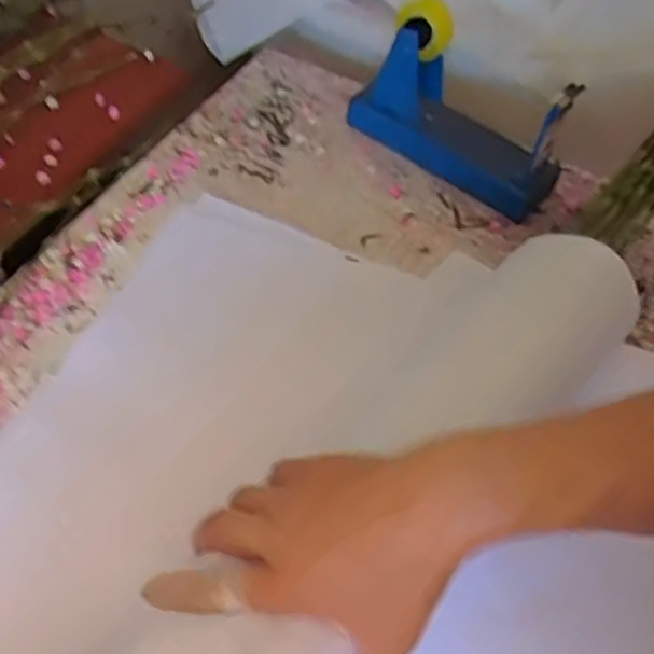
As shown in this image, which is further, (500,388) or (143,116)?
(143,116)

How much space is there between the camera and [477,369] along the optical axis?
65.2 centimetres

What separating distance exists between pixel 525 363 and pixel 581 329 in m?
0.056

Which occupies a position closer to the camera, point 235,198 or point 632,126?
point 235,198

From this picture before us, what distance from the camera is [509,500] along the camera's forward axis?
363 mm

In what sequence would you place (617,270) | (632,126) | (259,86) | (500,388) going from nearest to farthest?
(617,270)
(500,388)
(259,86)
(632,126)

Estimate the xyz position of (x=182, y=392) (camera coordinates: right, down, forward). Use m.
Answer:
(-0.100, 0.045, 0.508)

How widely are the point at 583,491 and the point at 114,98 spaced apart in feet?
2.038

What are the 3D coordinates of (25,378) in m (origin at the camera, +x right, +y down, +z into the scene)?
(-0.229, 0.039, 0.552)

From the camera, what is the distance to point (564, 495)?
0.362 meters

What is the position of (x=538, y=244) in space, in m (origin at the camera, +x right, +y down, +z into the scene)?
(0.162, -0.064, 0.587)

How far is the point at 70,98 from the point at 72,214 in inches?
6.72

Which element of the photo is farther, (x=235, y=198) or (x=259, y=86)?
(x=259, y=86)

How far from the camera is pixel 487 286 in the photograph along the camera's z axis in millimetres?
625

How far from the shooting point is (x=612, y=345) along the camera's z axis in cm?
60.9

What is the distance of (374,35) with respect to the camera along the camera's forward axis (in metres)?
0.820

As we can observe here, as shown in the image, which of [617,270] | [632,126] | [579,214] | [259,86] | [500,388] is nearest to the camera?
[617,270]

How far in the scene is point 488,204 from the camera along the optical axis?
0.726 metres

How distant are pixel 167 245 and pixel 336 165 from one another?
196 mm

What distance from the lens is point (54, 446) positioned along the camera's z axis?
0.490 meters

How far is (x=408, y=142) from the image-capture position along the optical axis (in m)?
0.754

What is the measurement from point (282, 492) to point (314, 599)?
0.067m

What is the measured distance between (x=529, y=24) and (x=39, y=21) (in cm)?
57.4
